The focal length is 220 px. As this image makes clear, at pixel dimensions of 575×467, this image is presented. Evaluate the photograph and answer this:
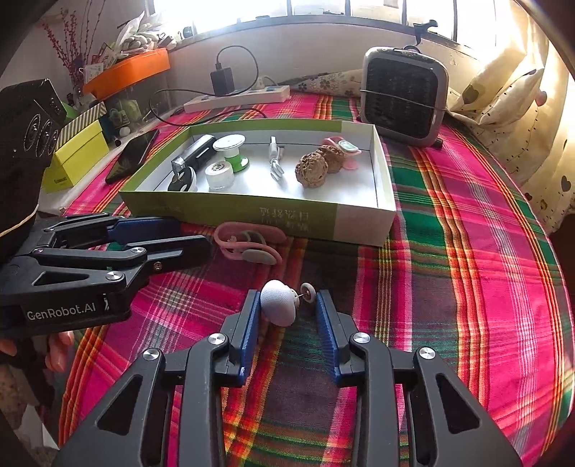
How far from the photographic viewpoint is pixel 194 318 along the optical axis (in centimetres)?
12.7

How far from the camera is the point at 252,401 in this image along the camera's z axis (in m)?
0.094

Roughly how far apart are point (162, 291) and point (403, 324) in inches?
6.46

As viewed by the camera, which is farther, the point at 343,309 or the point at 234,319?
the point at 343,309

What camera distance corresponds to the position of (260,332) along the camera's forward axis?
0.120 metres

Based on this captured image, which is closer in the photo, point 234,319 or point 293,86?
point 234,319

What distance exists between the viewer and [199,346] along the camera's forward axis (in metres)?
0.071

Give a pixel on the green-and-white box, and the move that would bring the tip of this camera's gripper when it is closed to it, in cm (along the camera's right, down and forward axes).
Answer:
(234, 212), offset (-3.8, -5.7, 2.7)

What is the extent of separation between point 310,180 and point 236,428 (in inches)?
7.29

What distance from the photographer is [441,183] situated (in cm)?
19.7

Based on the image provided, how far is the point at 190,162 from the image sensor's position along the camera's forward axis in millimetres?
213

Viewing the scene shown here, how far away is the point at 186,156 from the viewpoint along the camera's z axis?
21.1 cm

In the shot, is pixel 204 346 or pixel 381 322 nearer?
pixel 204 346

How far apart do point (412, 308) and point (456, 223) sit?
104mm

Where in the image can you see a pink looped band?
[248,244]

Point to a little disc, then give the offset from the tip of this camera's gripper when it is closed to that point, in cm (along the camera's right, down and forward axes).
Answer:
(279,304), offset (-0.4, -0.5, -2.3)

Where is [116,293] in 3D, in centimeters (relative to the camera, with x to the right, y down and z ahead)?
(-6.3, 1.9, 6.3)

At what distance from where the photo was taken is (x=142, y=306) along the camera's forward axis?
13.3 centimetres

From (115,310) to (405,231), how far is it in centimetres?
18.9

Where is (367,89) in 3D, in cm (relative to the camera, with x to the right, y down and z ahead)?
(10.8, -20.2, 23.1)
